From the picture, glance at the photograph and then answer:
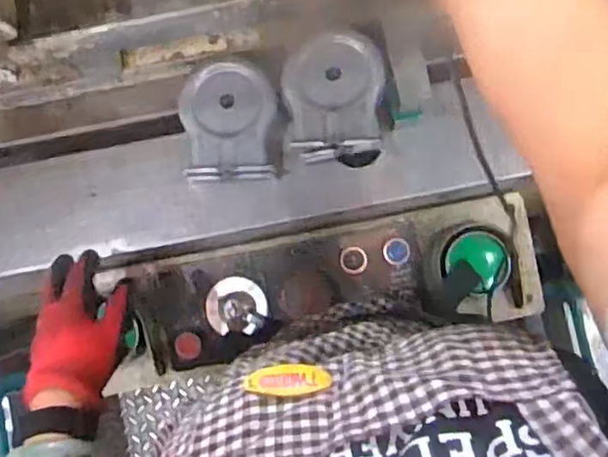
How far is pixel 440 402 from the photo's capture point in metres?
0.292

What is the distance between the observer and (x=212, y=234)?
700mm

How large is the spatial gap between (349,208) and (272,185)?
89mm

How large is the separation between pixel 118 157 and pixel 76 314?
0.199 meters

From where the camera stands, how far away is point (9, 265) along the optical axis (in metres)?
0.658

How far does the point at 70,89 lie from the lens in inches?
26.29

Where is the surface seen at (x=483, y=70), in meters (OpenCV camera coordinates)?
(0.104, -0.091, 0.362)

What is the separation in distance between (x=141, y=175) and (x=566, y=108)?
1.542 ft

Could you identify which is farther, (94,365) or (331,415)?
(94,365)

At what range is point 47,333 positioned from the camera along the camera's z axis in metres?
0.536

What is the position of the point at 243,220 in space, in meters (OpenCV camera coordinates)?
(-0.068, -0.009, 0.703)

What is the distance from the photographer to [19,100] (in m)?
0.685

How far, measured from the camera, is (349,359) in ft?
1.203

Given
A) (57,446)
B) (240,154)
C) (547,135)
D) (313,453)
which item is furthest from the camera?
(240,154)

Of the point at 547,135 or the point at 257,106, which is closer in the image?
the point at 547,135

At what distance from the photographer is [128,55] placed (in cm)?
65.3

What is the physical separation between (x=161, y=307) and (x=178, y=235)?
0.087 metres

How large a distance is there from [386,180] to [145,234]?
0.268 m

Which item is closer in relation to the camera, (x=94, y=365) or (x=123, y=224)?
(x=94, y=365)

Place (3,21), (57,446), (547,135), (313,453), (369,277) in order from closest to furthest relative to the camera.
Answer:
(313,453) < (547,135) < (57,446) < (3,21) < (369,277)

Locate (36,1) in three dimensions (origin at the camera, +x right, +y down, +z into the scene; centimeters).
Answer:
(-24.2, -20.6, 56.6)

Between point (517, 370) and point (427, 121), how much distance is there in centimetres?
37.9

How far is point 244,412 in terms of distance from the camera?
33.8cm
